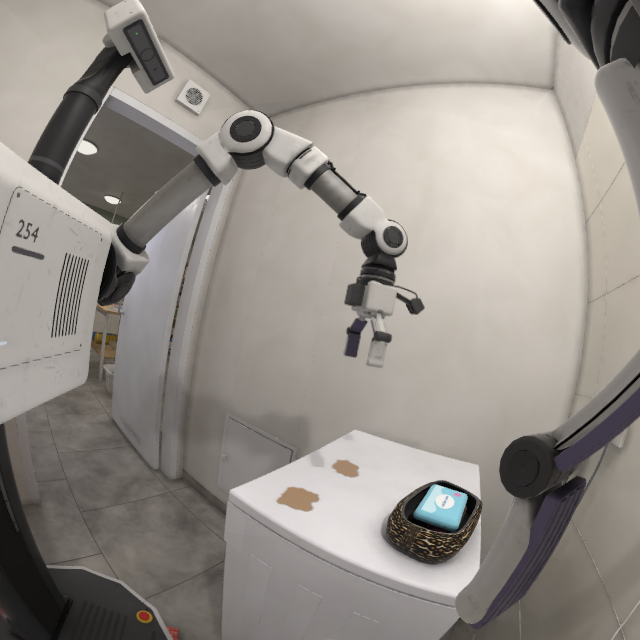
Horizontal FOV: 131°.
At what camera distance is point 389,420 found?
0.940m

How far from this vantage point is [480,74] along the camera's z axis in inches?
31.74

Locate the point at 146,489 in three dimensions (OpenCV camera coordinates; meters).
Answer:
(-1.040, 1.016, 1.231)

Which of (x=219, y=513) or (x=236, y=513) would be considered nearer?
(x=236, y=513)

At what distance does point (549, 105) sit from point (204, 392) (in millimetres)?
2324

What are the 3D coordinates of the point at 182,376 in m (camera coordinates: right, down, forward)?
(-0.801, 0.329, 1.471)

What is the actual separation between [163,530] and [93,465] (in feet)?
2.320

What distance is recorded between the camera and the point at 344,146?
3.934 ft

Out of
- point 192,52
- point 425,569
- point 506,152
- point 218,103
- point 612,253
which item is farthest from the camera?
point 218,103

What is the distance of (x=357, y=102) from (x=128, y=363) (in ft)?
7.528

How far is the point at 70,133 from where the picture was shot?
7.67 inches

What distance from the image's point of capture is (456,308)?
0.877m

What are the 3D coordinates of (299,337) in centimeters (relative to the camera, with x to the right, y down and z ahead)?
(-8.7, 7.4, 117.6)

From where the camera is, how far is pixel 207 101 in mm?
1190

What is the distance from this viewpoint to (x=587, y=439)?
0.032m

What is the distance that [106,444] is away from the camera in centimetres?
148.3

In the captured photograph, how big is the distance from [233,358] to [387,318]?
0.798m

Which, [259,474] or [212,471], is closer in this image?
[259,474]

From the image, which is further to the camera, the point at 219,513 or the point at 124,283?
the point at 219,513

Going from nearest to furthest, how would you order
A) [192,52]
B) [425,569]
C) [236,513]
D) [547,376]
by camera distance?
1. [425,569]
2. [236,513]
3. [547,376]
4. [192,52]

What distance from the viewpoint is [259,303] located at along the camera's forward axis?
51.80 inches

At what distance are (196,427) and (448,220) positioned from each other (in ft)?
5.458

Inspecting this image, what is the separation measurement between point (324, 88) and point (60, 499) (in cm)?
268.0
